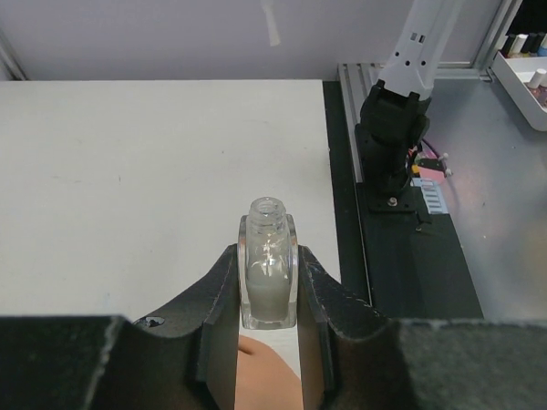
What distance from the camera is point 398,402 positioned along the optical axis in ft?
0.133

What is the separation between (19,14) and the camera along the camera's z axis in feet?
2.345

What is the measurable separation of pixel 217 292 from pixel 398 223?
1.498ft

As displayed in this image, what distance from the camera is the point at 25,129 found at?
665mm

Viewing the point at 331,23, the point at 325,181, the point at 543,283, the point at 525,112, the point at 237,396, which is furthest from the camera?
the point at 331,23

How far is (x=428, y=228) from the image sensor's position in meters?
0.502

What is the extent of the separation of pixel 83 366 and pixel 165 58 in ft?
2.780

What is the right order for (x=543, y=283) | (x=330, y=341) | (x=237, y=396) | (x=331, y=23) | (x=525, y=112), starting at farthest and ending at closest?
1. (x=331, y=23)
2. (x=525, y=112)
3. (x=543, y=283)
4. (x=237, y=396)
5. (x=330, y=341)

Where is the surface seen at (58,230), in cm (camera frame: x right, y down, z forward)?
(-31.6, 3.7, 52.1)

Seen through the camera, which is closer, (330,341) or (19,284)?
(330,341)

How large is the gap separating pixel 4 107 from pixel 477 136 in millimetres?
903

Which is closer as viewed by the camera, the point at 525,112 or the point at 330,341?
the point at 330,341

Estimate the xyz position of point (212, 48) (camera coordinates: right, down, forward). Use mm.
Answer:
(-128, -331, 761)

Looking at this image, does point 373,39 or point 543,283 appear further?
point 373,39

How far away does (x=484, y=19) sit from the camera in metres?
0.698

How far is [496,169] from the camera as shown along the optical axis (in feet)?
1.889

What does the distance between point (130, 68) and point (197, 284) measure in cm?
82.2

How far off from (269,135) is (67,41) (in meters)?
0.495

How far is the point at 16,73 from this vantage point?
0.795 meters

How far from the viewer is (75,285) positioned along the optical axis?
46.4 cm

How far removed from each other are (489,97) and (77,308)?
31.05 inches

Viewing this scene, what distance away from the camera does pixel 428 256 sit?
1.557 feet

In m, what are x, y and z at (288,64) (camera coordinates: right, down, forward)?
(0.033, -0.307, 0.786)
